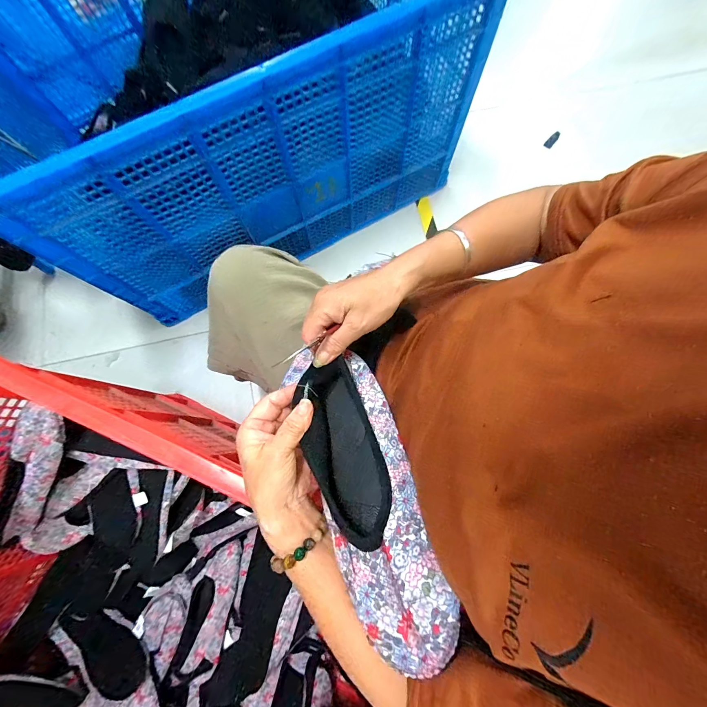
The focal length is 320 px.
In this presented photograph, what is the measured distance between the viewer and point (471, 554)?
202 millimetres

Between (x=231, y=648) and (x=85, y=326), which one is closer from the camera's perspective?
(x=231, y=648)

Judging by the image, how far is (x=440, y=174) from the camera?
100.1 cm

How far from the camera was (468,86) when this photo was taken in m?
0.758

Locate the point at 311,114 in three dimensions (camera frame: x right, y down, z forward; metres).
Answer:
(-0.084, -0.475, 0.643)

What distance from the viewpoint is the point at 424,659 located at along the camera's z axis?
22.4cm

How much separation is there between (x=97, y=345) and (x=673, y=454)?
1262 millimetres

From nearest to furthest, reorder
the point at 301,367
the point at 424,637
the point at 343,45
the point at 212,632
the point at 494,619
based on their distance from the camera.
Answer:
1. the point at 494,619
2. the point at 424,637
3. the point at 301,367
4. the point at 343,45
5. the point at 212,632

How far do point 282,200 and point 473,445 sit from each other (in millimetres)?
769

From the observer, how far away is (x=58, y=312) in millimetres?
1017

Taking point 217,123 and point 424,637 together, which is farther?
point 217,123

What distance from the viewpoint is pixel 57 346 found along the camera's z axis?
99.3 cm

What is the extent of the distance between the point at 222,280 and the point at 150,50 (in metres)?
0.812

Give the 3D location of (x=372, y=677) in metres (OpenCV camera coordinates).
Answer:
(0.016, 0.262, 0.261)

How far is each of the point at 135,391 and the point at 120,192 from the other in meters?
0.400

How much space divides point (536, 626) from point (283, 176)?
32.35 inches

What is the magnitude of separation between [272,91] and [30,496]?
2.601 feet

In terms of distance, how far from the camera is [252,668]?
675 mm

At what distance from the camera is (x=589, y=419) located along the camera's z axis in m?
0.196

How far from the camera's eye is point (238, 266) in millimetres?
393

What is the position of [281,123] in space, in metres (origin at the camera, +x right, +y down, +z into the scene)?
(-0.139, -0.447, 0.629)

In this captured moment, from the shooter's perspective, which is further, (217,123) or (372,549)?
(217,123)

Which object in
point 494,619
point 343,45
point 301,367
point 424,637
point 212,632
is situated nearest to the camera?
point 494,619
